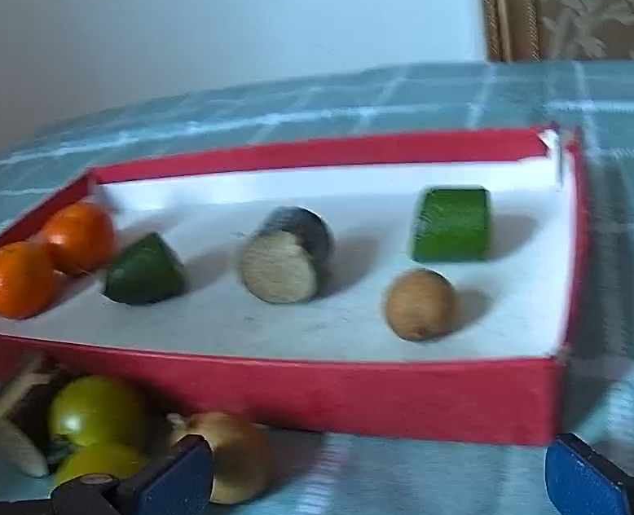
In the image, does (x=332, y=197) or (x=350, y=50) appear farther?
(x=350, y=50)

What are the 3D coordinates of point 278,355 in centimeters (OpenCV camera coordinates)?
(-1.5, 3.8, 23.3)

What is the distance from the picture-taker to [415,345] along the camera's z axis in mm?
220

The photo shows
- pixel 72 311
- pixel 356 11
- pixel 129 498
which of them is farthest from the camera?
pixel 356 11

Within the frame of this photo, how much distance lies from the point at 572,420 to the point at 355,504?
7.1 centimetres

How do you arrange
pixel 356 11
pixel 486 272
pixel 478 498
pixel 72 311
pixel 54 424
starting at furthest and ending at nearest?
pixel 356 11 > pixel 72 311 > pixel 486 272 > pixel 54 424 > pixel 478 498

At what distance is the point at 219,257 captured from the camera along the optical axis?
314 mm

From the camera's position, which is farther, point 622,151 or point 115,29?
point 115,29

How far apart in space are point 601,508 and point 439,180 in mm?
249

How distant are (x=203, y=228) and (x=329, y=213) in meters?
0.076

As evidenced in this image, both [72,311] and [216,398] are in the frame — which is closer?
[216,398]

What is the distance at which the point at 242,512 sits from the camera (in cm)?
16.8

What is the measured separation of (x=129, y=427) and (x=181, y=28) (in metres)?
0.852

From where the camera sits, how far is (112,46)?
929 mm

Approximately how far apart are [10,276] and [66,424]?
0.466 feet

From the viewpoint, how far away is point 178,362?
0.621 feet

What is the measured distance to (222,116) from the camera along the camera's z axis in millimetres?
597

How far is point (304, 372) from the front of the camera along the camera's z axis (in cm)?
17.5

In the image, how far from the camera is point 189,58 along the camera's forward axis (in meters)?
0.930

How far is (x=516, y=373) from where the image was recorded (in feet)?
0.503

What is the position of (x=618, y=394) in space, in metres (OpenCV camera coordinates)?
(0.096, 0.043, 0.176)

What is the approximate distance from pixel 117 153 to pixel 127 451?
17.80 inches

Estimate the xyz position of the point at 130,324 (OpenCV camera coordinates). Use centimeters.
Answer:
(-8.7, 3.0, 27.5)
